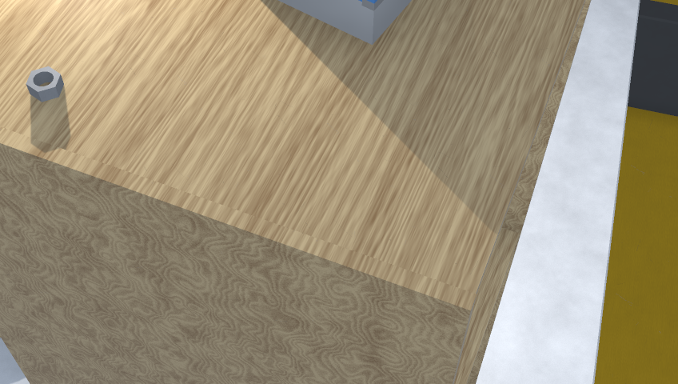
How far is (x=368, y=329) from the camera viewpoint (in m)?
0.385

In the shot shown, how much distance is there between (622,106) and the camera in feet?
3.696

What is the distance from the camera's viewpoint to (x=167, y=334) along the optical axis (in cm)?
47.8

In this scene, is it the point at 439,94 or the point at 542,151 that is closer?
the point at 439,94

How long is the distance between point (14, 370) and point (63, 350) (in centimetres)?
39.6

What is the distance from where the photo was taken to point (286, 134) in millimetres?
390

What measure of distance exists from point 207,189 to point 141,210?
31 millimetres

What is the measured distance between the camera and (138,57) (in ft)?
1.361

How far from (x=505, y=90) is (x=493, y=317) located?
1.374ft

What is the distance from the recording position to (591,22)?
1.209 m

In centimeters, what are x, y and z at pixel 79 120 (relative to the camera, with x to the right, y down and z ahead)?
(-10.9, -3.0, 39.4)

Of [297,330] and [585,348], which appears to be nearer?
[297,330]

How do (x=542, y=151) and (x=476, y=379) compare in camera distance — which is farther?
(x=476, y=379)

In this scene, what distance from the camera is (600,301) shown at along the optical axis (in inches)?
38.24

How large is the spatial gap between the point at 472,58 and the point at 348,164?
0.081 meters

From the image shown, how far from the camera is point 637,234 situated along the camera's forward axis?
2.079 meters

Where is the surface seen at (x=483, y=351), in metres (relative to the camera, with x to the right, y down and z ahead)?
(0.130, 0.144, 0.845)

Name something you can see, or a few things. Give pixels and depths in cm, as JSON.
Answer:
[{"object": "nut", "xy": [44, 78], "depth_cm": 40.3}]
